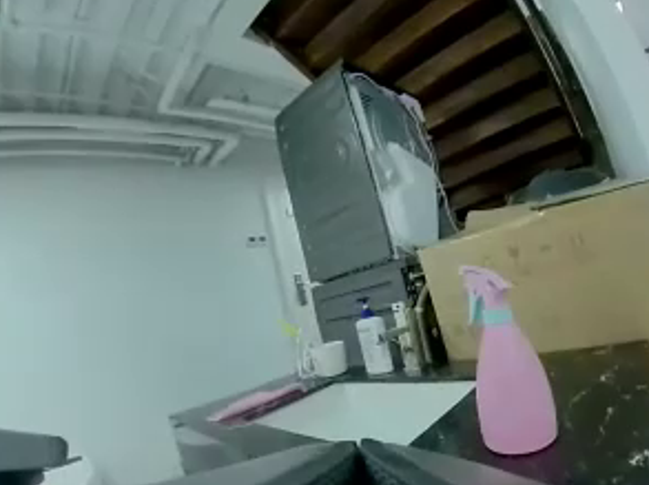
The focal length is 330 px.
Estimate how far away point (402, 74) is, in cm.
195.7
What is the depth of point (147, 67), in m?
1.807
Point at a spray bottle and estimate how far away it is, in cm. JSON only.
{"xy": [517, 397], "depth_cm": 31.1}
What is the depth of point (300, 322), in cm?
305.8
